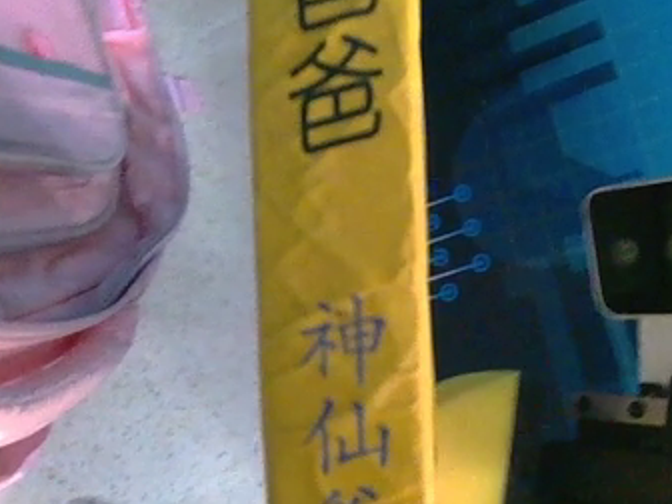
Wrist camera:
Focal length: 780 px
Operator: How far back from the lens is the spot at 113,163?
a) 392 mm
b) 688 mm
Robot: a) 392 mm
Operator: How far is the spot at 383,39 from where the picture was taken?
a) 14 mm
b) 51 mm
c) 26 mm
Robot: b) 51 mm
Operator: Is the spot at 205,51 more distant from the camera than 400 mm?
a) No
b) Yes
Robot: b) Yes
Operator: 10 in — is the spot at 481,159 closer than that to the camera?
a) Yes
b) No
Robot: b) No
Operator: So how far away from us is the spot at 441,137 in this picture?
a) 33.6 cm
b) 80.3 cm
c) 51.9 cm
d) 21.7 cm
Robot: b) 80.3 cm
